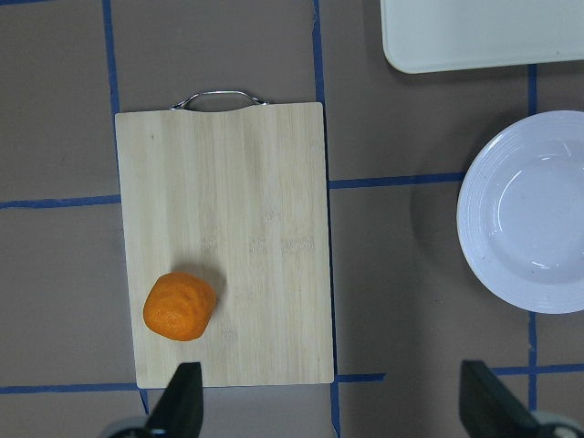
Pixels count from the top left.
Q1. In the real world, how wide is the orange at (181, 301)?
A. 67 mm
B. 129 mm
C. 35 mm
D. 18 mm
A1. A

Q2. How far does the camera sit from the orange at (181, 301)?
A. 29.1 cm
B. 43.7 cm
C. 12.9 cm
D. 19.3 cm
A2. B

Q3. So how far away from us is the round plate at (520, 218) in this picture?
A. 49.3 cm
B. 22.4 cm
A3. A

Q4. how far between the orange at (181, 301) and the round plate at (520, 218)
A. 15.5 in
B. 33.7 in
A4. A

